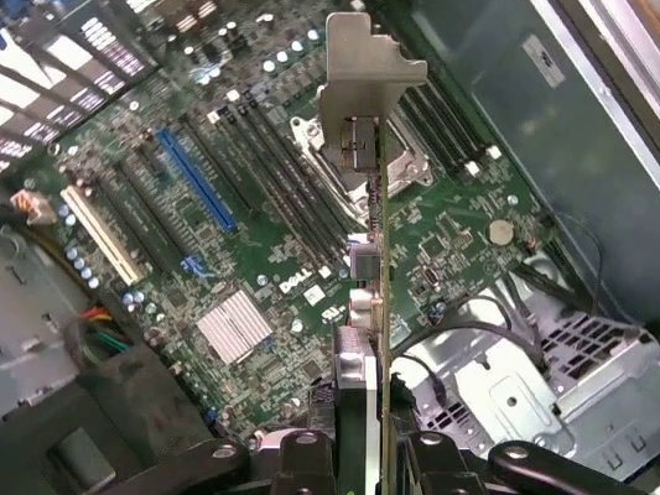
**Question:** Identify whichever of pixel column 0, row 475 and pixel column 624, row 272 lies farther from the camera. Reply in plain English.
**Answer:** Probably pixel column 624, row 272.

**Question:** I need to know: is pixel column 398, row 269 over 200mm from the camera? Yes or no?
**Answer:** Yes.

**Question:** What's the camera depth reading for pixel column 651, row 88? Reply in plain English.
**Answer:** About 406mm.

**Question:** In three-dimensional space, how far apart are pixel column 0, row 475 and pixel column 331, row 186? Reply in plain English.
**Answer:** Roughly 265mm in a straight line.

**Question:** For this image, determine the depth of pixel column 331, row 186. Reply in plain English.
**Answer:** Roughly 374mm.

